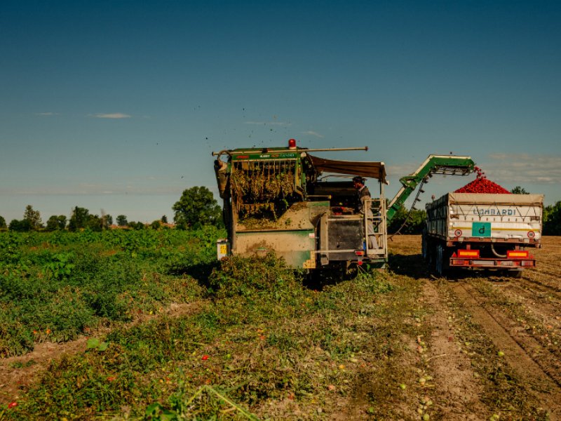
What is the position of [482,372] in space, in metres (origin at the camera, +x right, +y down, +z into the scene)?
(2.56, 2.06, 5.98)

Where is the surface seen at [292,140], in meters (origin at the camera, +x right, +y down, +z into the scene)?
(0.30, -1.69, 11.42)

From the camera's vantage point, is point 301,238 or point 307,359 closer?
point 307,359

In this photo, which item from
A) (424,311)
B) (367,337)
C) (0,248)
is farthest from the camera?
(0,248)

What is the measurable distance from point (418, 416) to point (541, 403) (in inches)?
56.3

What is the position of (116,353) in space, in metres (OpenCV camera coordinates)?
(-2.31, 2.03, 6.65)

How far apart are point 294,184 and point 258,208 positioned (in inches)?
41.0

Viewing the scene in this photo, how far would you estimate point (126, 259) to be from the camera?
18531 mm

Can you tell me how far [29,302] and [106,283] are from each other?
2096mm

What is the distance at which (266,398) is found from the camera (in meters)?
5.26

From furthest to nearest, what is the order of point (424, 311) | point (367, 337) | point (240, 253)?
point (240, 253) > point (424, 311) > point (367, 337)

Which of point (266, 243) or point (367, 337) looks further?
point (266, 243)

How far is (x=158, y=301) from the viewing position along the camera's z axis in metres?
10.8

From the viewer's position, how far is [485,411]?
4906 mm

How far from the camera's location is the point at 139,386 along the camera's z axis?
5.54 meters

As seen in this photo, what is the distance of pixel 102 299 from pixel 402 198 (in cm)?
1079

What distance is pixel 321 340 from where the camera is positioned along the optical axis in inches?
281

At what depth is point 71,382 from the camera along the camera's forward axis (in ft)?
18.3

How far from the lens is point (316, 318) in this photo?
858 centimetres

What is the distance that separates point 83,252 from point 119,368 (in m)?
17.3

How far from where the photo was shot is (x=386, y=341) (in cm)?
721

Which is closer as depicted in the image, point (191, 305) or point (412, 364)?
point (412, 364)

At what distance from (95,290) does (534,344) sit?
29.9 ft
